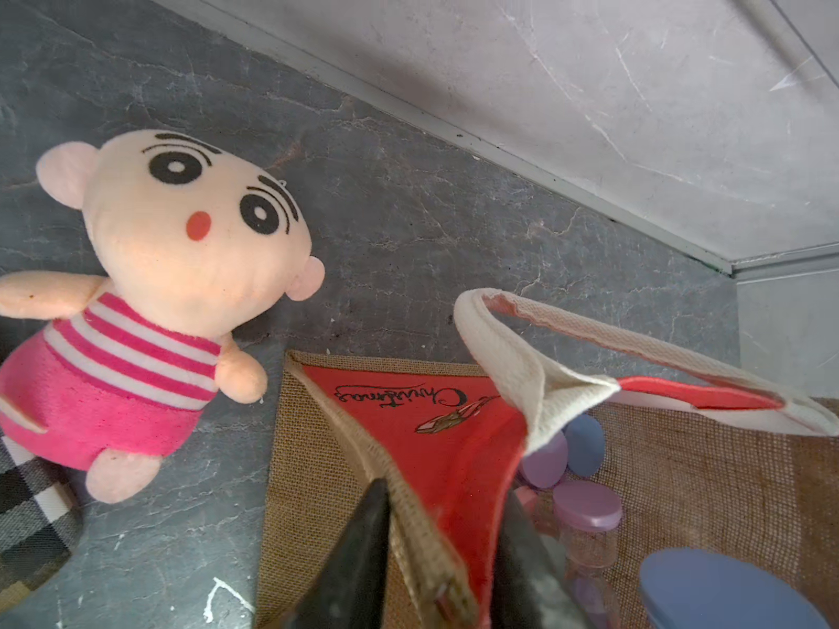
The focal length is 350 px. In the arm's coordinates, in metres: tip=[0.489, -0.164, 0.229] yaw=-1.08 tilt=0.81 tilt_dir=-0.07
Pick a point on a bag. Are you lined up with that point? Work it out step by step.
Bag: pixel (758, 494)
Spot straight below the gripper: (313, 421)
Error right in the image ≈ 0.207 m
Error up in the image ≈ -0.031 m
Image right, in the arm's axes = (cos(yaw), sin(yaw)) = (cos(-1.08), sin(-1.08)) = (0.471, -0.882)
Image up, in the arm's axes = (-sin(yaw), cos(yaw)) = (0.882, 0.471)
Move = error right * image right + error up * image up = 0.207 * (0.471, -0.882) + (-0.031) * (0.882, 0.471) = (0.070, -0.197) m
Goal = tip + move = (0.489, -0.164) + (0.070, -0.197) = (0.559, -0.361) m
Distance to move = sqrt(0.070^2 + (-0.197)^2) = 0.209 m
Lined up (within 0.02 m)? 0.209 >= 0.02, so no
